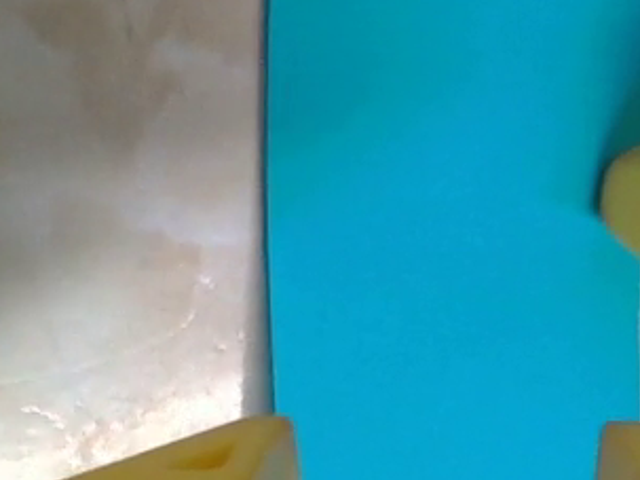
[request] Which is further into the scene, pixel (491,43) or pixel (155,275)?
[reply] pixel (491,43)
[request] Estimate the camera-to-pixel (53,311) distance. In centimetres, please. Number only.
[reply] 12.2
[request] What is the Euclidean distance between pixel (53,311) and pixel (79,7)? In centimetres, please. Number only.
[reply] 4.2
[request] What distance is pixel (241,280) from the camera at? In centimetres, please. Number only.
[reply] 13.6
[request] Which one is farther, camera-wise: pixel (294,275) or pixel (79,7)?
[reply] pixel (294,275)
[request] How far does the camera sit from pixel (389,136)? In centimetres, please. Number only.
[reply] 14.3
